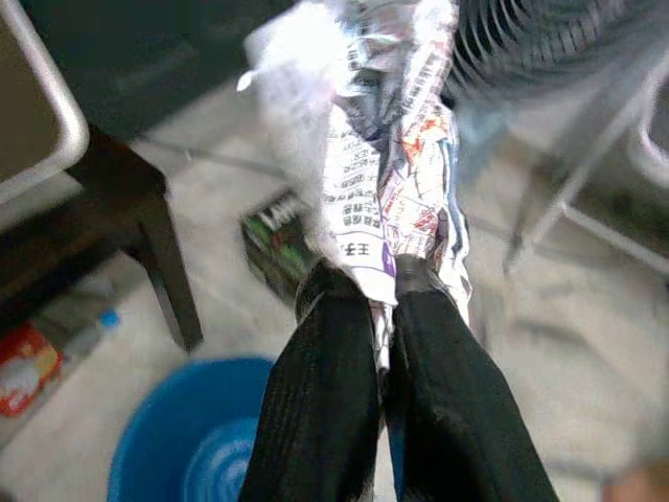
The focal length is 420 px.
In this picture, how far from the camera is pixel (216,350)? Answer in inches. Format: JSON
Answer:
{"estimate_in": 30.6}
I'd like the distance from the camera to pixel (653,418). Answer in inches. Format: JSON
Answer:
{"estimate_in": 32.7}
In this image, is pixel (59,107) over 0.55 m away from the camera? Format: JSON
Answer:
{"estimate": false}
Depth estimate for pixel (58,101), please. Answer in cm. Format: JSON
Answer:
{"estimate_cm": 29.6}
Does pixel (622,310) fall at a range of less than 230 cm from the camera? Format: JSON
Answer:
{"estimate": true}
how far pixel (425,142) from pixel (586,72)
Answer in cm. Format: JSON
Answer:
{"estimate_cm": 34.6}
